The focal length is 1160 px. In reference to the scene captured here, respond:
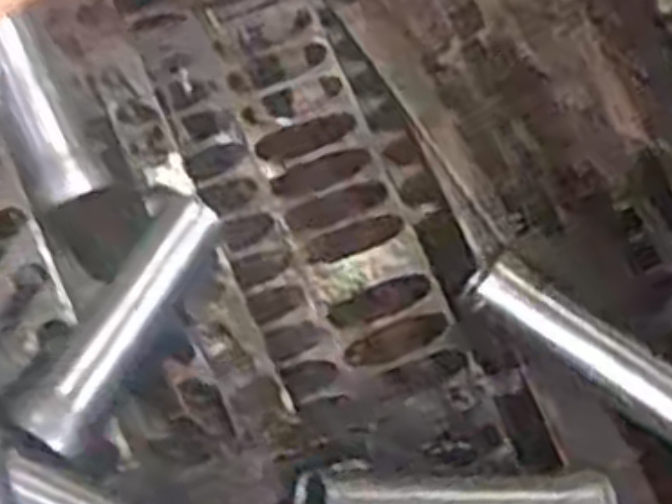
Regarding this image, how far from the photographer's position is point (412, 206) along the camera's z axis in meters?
0.821

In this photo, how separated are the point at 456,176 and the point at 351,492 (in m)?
0.257

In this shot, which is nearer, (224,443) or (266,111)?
(224,443)

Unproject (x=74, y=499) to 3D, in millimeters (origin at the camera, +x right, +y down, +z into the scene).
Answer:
(-154, 147, 670)

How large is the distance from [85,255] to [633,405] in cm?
36.7

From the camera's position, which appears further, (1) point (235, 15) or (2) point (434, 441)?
(1) point (235, 15)

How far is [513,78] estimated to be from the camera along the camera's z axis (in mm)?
889

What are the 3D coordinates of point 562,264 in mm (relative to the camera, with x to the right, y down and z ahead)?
(154, 10, 834)

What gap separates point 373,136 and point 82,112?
204 millimetres

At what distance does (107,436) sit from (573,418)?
302mm

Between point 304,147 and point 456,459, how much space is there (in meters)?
0.240

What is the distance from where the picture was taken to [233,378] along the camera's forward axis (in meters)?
0.769

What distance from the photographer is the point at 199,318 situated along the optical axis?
0.779m

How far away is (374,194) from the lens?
2.688 feet

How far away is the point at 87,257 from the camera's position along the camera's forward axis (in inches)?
30.40

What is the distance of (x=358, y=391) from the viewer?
77.6 centimetres

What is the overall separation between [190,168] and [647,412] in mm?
342

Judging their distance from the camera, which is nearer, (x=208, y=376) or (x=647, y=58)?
(x=208, y=376)

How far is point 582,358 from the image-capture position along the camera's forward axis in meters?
0.761

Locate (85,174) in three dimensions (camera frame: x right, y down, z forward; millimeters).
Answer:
(-162, -51, 747)

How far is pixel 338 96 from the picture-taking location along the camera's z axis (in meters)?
0.840
